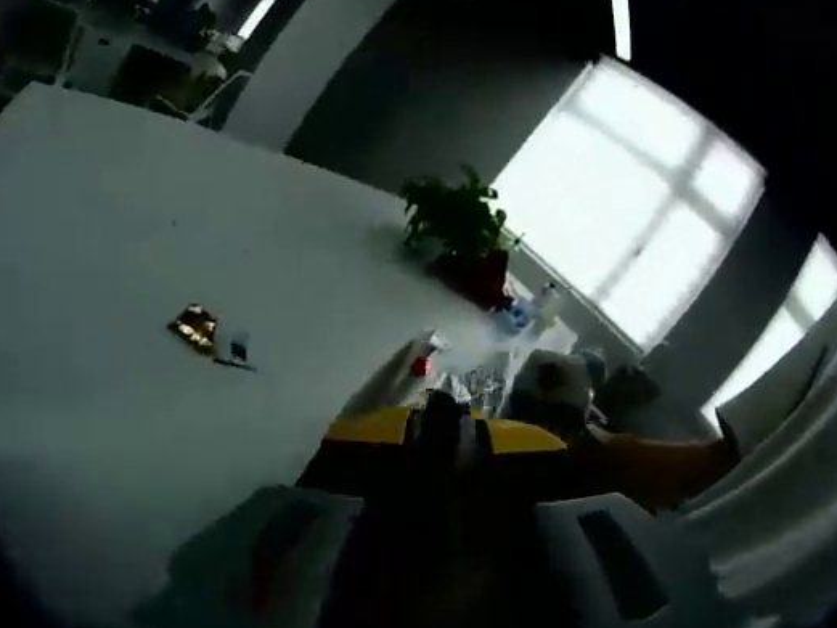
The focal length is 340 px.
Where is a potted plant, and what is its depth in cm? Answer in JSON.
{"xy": [452, 217], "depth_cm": 109.6}
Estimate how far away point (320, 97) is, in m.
2.804
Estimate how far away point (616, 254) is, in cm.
223.4
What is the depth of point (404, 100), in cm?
278.5
